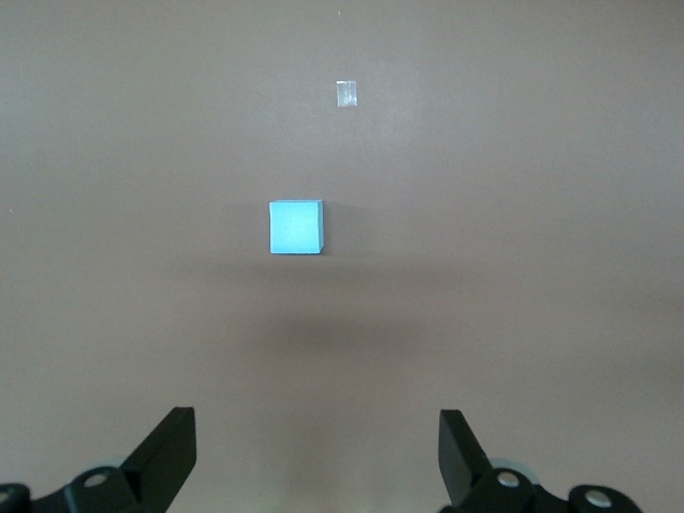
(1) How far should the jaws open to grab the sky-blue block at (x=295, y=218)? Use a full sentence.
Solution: The physical width of the sky-blue block at (x=295, y=218) comes out to 6.3 cm.
